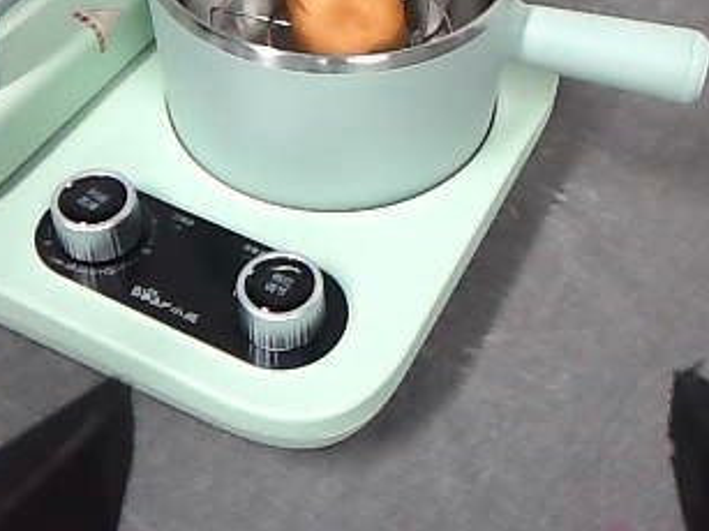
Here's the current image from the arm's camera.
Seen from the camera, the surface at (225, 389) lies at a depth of 15.2in.
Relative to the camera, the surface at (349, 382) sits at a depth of 15.3in.
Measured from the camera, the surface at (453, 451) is 17.1in away.
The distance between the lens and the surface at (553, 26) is 16.5in.
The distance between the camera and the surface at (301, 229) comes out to 17.0in.
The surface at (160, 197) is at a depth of 17.4in.
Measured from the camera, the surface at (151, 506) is 16.5in away.
